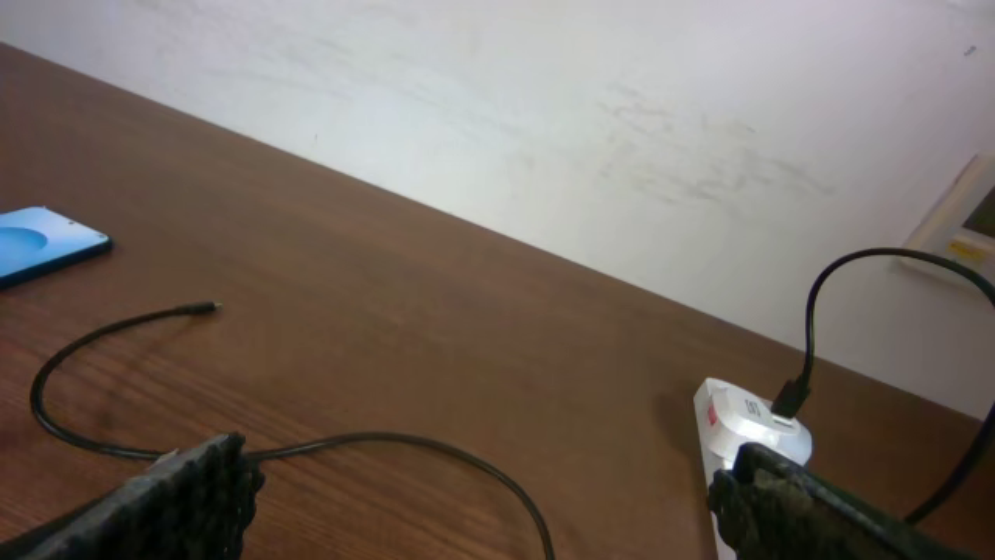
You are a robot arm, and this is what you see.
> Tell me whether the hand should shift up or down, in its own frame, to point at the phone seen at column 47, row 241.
Move the gripper down.
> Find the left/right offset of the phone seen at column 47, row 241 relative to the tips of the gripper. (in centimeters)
Something like 32.1 centimeters to the left.
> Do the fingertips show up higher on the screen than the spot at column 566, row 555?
Yes.
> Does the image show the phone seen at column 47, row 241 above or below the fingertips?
The phone seen at column 47, row 241 appears above the fingertips in the image.
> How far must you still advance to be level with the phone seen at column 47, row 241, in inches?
Around 10.3 inches to go.
